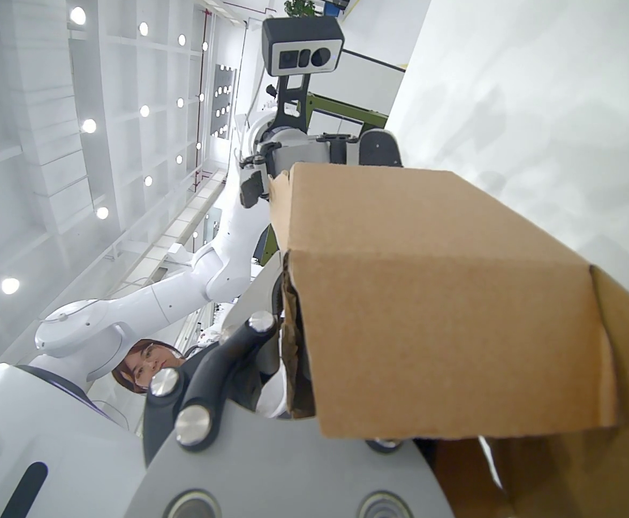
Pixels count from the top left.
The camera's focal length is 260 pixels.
[request] Guess how far the carton near (439, 309) is from the lens.
[reply] Looks like 0.06 metres.
[request] how far is the carton near (439, 309) from the surface at (55, 235) in real life
[reply] About 5.13 metres.
[request] For this image, determine the depth of the surface at (116, 126).
[reply] It's about 3.85 metres away.
[request] Please report the distance between the lens and the surface at (167, 86).
[reply] Depth: 4.55 metres.
[request] What's the camera depth reading for the surface at (60, 55)?
[reply] Estimated at 2.77 metres.
[request] How distant is the surface at (53, 109) from the surface at (189, 30)?
[reply] I get 3.14 metres.
[request] Are the camera and the surface at (189, 30) separated by more than 2.5 metres?
[reply] Yes.
